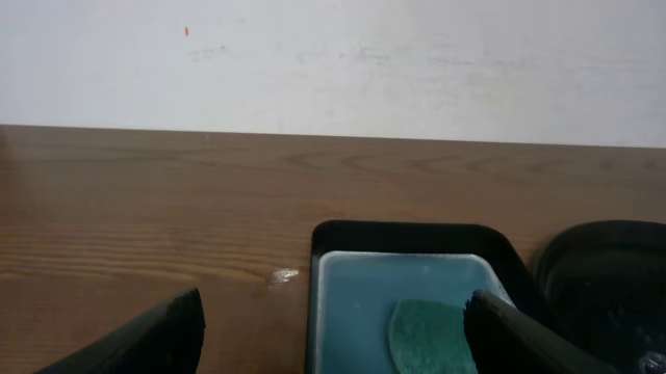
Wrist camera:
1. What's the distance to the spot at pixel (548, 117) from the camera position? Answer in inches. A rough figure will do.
approximately 24 inches
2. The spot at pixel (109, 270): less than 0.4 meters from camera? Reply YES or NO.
YES
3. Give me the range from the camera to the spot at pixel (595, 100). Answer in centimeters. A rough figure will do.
approximately 61 centimeters
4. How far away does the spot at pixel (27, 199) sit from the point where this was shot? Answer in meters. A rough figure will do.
approximately 0.40 meters
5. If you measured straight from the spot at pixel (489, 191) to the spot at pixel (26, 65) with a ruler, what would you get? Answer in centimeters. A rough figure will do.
approximately 73 centimeters
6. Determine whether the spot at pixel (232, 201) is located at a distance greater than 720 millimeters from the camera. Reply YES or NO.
NO
